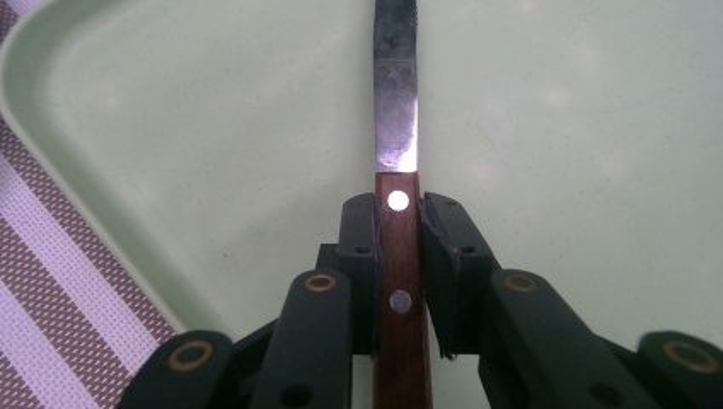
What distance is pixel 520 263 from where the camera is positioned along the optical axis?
0.127 metres

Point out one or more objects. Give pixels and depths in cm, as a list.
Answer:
- wooden handle [398, 282]: 8.9 cm
- steel blade [394, 80]: 10.2 cm

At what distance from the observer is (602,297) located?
12.6 cm

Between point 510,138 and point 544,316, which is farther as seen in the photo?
point 510,138

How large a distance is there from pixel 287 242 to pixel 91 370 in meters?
0.070

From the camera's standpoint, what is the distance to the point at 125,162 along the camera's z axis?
0.415 ft

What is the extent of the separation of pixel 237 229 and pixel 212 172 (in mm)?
22

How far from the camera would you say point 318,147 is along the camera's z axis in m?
0.133

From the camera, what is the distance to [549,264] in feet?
0.419

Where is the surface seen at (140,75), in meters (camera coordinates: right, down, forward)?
(-0.081, -0.047, 0.135)

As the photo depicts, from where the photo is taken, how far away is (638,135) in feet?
0.469

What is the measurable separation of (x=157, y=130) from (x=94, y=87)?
29mm

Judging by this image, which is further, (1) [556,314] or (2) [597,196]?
(2) [597,196]

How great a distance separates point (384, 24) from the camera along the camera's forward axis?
108 mm

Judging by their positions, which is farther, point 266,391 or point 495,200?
point 495,200

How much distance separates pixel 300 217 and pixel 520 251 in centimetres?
7.7

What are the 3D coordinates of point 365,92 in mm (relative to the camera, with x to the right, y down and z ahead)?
(1, -42, 139)

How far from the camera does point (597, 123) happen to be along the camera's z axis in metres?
0.143
